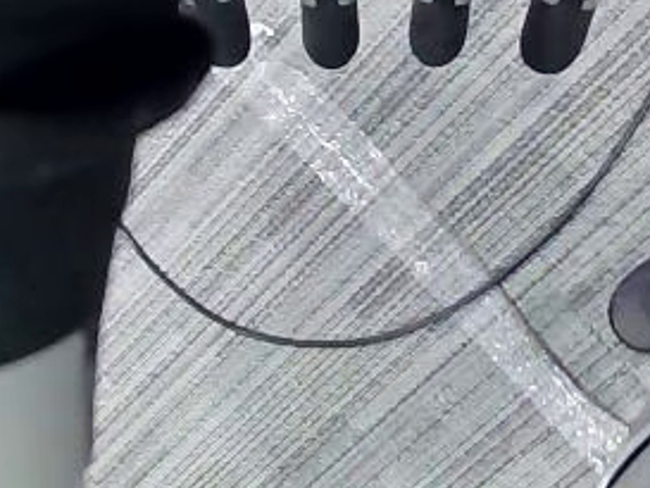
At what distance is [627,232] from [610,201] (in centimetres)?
2.7

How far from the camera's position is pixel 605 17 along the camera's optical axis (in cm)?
56.5

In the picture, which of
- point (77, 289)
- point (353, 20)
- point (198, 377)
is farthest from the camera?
point (198, 377)

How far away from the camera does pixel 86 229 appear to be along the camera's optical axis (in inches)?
2.50

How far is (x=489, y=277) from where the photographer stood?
61.7cm

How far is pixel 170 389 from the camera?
730 millimetres

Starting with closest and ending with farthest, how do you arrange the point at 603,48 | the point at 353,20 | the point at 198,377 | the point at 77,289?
the point at 77,289
the point at 353,20
the point at 603,48
the point at 198,377

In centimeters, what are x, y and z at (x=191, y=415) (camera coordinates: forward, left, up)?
(72.2, 13.2, -16.9)

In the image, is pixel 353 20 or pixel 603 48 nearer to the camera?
pixel 353 20

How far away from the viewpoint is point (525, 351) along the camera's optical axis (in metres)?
0.609

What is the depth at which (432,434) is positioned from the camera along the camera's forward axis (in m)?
0.640

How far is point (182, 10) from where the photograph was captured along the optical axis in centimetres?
6.4

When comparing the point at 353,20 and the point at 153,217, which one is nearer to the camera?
the point at 353,20

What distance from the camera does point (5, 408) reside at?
0.215 ft

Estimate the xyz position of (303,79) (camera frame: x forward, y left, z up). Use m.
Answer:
(0.662, 0.020, 0.153)

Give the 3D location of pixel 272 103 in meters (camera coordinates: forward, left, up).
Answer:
(0.674, 0.049, 0.133)

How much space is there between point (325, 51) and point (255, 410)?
0.559m

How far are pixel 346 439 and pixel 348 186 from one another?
230mm

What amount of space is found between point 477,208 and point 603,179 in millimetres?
103

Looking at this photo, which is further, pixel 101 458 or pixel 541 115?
pixel 101 458

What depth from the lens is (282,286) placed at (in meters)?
0.682

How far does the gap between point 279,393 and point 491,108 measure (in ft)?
1.068

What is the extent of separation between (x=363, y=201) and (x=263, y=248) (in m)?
0.109
